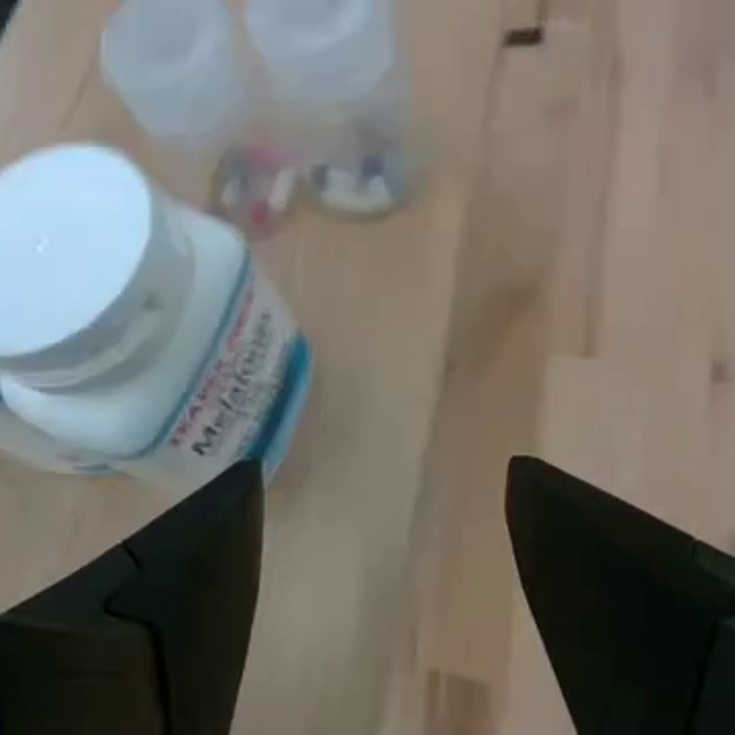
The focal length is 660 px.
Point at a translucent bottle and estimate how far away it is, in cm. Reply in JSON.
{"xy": [168, 50], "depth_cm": 15.6}
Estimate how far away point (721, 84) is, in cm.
34.9
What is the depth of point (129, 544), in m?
0.075
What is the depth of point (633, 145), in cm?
34.8
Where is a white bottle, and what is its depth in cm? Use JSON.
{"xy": [105, 292], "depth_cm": 9.7}
